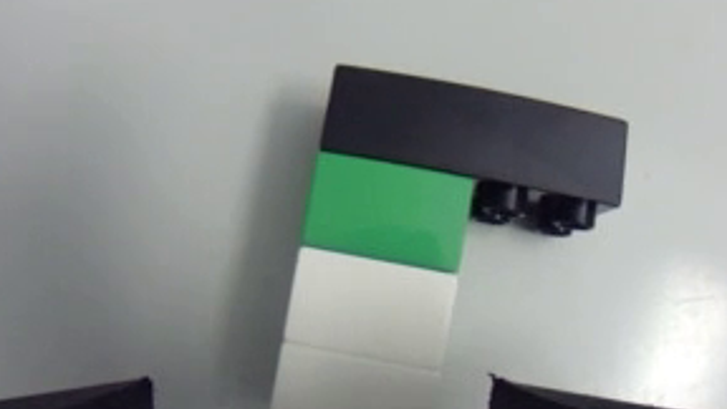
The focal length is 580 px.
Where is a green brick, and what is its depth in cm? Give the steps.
Pixel: (387, 210)
Edges: (311, 198), (465, 226)
Apparent size = sqrt((465 - 311)^2 + (226 - 198)^2) = 157 px
Real size: about 3.1 cm
Distance from the camera = focal length * real size / apparent size = 580 * 3.1 / 157 = 11.5 cm
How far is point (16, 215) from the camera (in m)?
0.15
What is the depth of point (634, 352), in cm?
13.2
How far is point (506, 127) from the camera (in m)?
0.11
